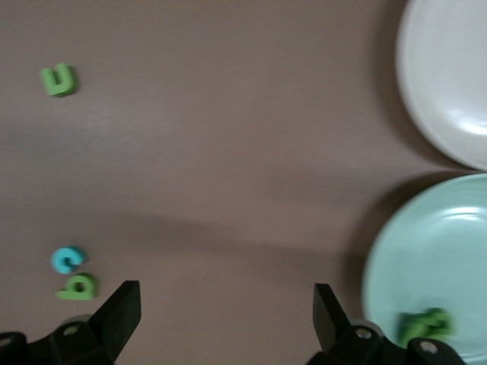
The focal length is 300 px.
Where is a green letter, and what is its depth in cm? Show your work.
Pixel: (77, 287)
Opposite edges: (76, 274), (76, 299)
Apparent size = 299 - 274 = 25 px
Physical size ≈ 2.5 cm
Depth = focal length × physical size / apparent size = 300 × 2.5 / 25 = 30.0 cm
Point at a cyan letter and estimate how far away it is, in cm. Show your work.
Pixel: (68, 259)
Opposite edges: (54, 269), (79, 248)
Apparent size = √((79 - 54)² + (269 - 248)²) = 33 px
Physical size ≈ 2.9 cm
Depth = focal length × physical size / apparent size = 300 × 2.9 / 33 = 26.4 cm
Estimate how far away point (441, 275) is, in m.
0.269
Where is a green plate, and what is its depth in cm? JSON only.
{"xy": [448, 259], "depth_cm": 26.8}
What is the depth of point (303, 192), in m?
0.270
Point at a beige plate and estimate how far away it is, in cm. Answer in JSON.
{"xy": [448, 77], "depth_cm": 25.3}
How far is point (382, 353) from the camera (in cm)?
9.9
